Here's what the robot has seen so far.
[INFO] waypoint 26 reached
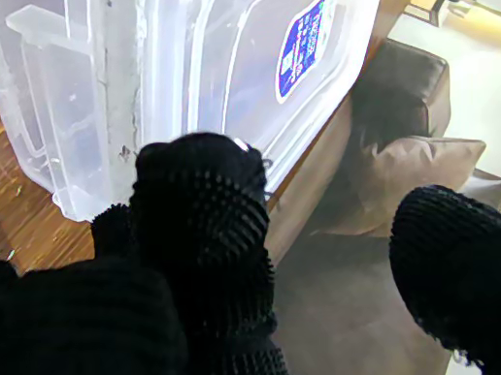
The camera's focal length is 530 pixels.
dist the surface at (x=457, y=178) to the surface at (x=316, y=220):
180 millimeters.
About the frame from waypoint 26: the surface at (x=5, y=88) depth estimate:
171 millimeters.
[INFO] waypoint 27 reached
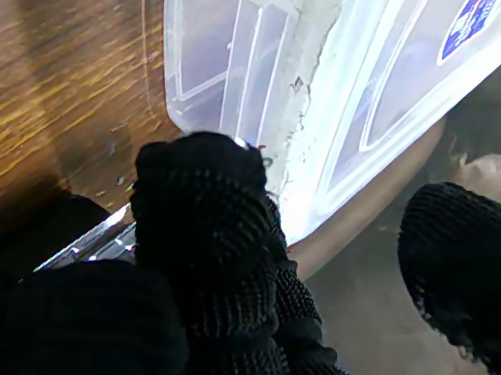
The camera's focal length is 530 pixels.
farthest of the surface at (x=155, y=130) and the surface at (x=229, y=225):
The surface at (x=155, y=130).
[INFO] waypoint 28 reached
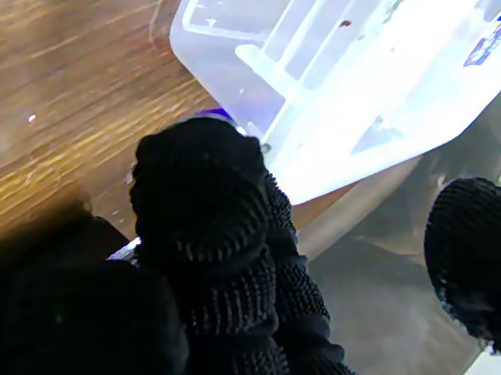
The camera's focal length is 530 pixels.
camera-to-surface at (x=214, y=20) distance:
182 millimeters.
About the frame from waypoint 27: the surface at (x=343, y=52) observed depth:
146 millimeters.
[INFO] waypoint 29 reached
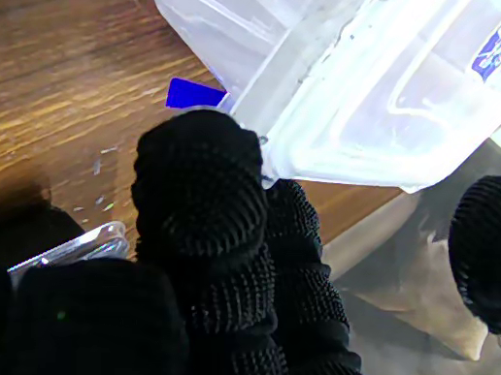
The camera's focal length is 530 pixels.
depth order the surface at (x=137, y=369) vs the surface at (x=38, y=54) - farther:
The surface at (x=38, y=54).
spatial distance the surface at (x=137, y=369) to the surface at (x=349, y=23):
98 millimeters.
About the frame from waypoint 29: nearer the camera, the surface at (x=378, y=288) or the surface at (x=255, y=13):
The surface at (x=255, y=13).
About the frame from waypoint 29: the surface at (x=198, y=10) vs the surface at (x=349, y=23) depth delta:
32 millimeters.
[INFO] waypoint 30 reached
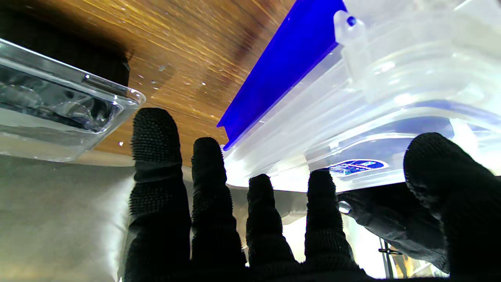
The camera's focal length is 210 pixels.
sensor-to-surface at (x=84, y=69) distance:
127 millimeters.
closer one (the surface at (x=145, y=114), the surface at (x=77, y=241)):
The surface at (x=145, y=114).
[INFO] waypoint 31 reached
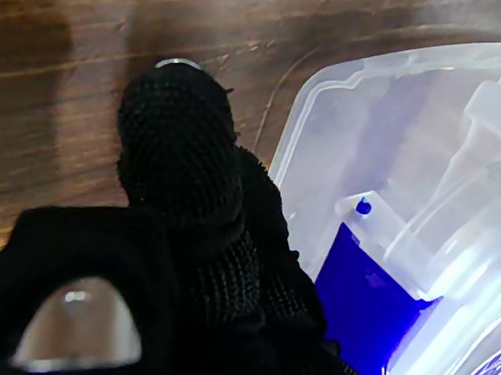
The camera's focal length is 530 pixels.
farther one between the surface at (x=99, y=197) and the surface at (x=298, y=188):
The surface at (x=298, y=188).
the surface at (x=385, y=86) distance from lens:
177 millimeters.
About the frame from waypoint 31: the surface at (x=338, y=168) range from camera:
193 millimeters.
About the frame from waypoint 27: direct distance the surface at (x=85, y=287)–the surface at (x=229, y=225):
24 millimeters.
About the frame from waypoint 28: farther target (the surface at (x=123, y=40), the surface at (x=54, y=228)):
The surface at (x=54, y=228).
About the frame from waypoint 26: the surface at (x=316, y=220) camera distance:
602 millimeters.
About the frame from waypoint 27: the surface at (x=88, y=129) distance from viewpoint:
184 millimeters.
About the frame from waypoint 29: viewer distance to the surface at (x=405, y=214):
693 millimeters.
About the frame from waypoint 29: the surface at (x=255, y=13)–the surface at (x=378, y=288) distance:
508 millimeters.
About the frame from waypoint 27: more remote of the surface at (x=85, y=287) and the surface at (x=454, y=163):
The surface at (x=454, y=163).
